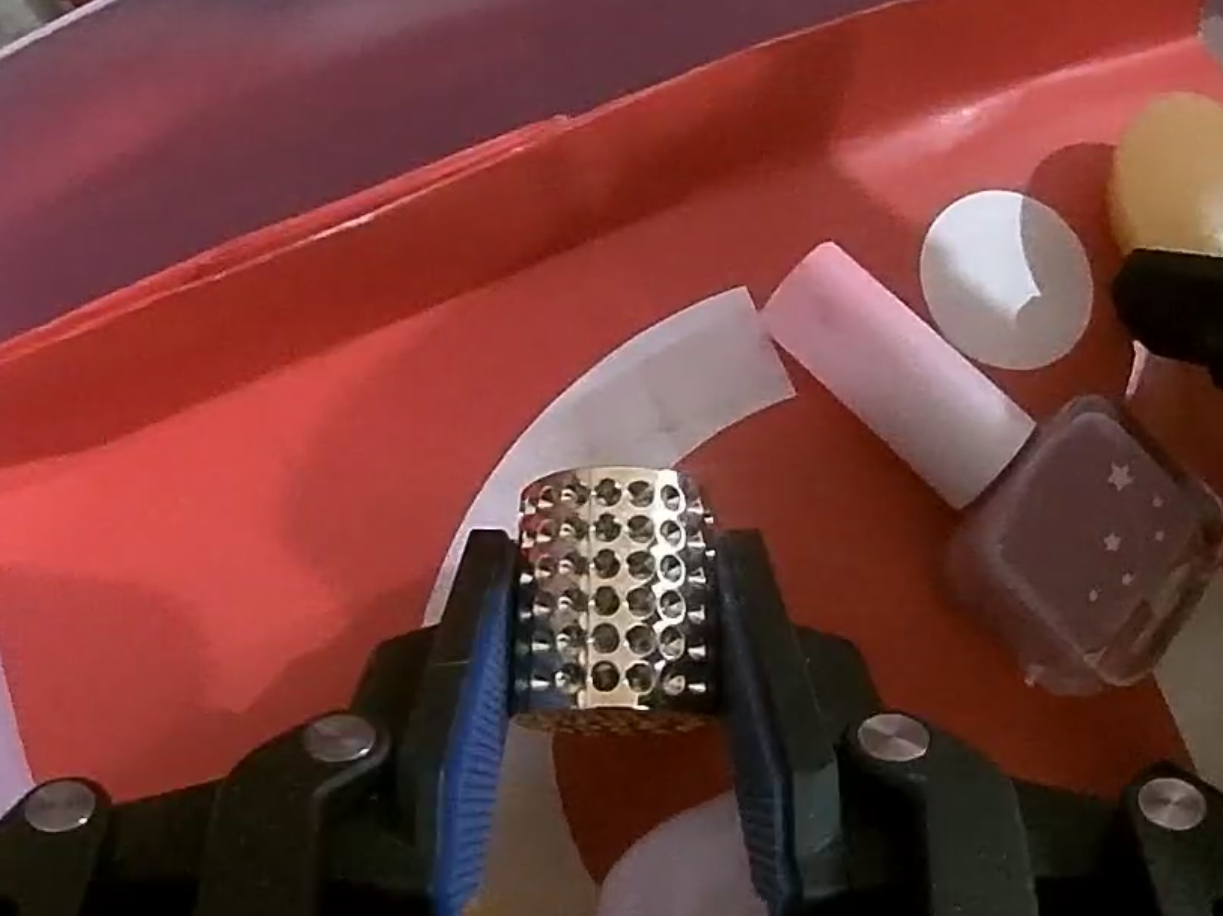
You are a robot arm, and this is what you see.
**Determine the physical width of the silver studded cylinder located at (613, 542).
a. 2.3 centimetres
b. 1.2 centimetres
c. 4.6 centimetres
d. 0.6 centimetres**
a

